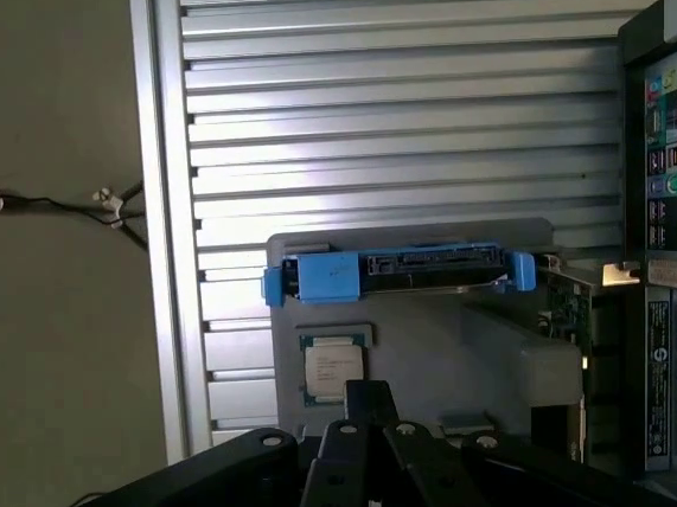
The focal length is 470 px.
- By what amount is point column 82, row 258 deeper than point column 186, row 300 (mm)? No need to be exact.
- Something like 794 millimeters.
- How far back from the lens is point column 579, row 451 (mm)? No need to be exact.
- I'd say 282 millimeters.
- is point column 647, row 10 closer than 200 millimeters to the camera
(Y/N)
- N.
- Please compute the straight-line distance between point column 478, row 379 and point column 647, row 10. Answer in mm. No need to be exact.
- Looks like 277 millimeters.
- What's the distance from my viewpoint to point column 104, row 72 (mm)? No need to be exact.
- The depth is 1141 millimeters.
